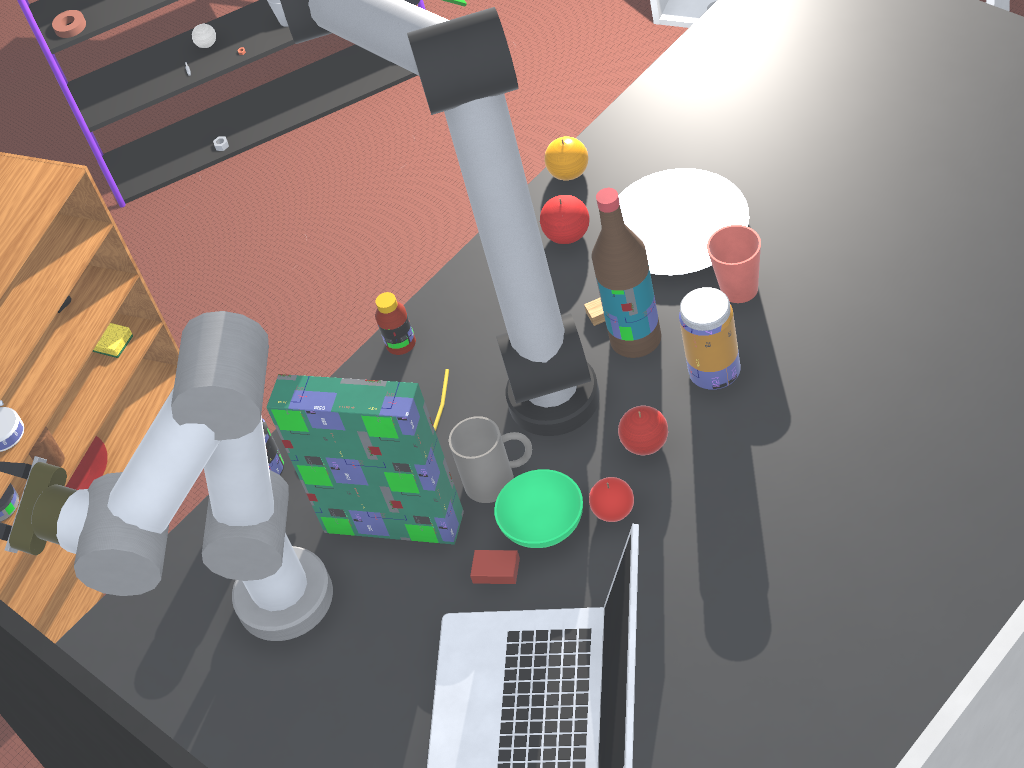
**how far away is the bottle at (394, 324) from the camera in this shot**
2.73 meters

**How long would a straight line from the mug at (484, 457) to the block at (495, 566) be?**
0.15 meters

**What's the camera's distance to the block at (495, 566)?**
2.49 meters

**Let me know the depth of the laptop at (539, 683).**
2.38 meters

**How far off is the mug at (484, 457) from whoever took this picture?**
2.51 meters

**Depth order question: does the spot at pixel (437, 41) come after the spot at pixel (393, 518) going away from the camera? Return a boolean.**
false

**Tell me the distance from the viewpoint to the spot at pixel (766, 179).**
2.87 meters

